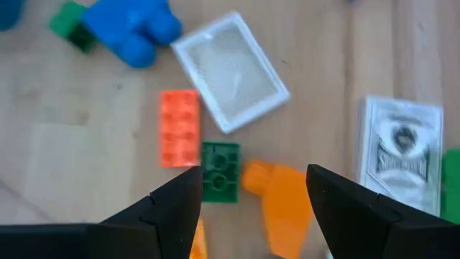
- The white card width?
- approximately 0.065 meters
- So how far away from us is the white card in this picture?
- approximately 0.199 meters
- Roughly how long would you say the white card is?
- approximately 0.093 meters
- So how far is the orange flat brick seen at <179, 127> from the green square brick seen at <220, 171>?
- approximately 0.048 meters
